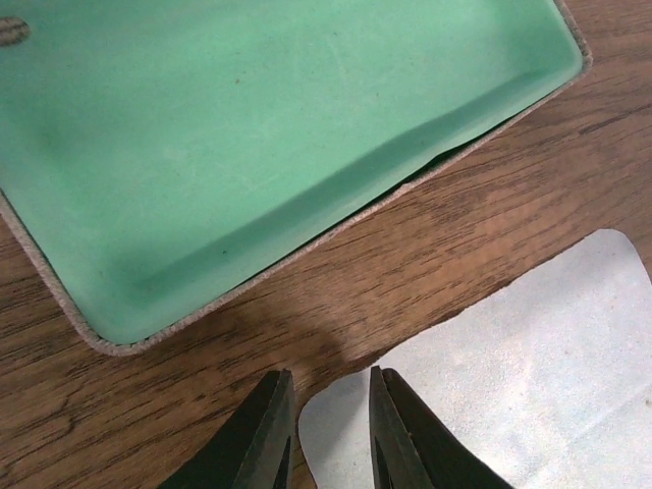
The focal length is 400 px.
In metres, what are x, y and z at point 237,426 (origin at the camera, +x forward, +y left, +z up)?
(0.065, 0.015, -0.029)

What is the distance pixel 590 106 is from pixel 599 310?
76 mm

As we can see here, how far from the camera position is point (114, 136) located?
9.4 cm

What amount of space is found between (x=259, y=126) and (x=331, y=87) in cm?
2.5

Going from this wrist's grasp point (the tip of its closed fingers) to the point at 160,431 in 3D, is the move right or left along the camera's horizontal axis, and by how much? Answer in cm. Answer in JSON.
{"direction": "left", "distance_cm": 3.9}

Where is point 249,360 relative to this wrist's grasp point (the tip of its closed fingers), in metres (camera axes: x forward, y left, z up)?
(0.003, 0.020, 0.007)

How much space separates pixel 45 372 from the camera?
84 mm

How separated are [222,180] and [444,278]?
6.9 centimetres

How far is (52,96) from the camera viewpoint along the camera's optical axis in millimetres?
91

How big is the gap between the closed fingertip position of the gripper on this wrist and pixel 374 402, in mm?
10

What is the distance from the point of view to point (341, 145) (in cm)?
11.2

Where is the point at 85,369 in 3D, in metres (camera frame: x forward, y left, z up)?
(0.087, 0.054, -0.027)

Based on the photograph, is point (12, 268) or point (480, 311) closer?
point (12, 268)

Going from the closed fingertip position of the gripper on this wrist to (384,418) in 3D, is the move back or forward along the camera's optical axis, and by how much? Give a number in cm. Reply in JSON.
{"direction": "back", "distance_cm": 1.8}

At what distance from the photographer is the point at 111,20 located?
0.10 m

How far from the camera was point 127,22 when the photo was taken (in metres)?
0.10

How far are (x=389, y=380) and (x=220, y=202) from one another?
0.06 meters

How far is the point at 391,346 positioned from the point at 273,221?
0.05 metres

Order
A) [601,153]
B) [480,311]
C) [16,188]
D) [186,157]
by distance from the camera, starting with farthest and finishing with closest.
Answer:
1. [601,153]
2. [480,311]
3. [186,157]
4. [16,188]

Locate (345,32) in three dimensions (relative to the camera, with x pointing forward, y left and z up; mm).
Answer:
(118, -5, 64)

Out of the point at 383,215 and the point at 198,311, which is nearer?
the point at 198,311

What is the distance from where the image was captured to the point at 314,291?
105mm

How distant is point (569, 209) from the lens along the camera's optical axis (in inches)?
5.42

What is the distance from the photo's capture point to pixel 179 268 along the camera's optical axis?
0.09 meters

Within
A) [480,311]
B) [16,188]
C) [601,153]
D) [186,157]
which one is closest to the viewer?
[16,188]

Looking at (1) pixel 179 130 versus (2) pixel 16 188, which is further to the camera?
(1) pixel 179 130

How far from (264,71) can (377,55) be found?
0.04 metres
